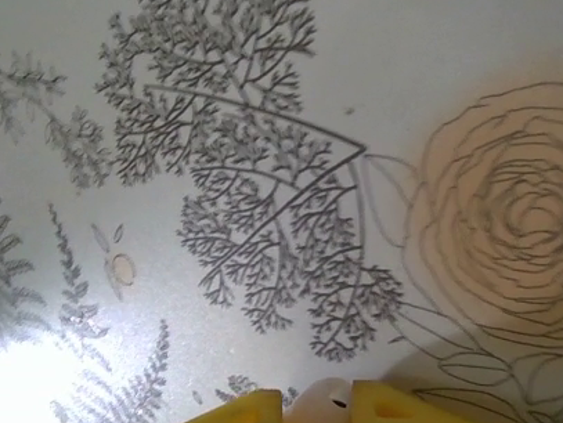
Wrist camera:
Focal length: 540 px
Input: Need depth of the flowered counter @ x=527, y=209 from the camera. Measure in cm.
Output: 7.5
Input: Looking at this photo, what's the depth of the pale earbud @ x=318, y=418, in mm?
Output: 95
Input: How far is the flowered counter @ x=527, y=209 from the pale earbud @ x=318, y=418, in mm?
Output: 50
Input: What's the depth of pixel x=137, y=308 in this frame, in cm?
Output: 12.8
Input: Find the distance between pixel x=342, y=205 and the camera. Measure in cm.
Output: 9.2
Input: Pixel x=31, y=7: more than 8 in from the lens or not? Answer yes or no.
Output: no
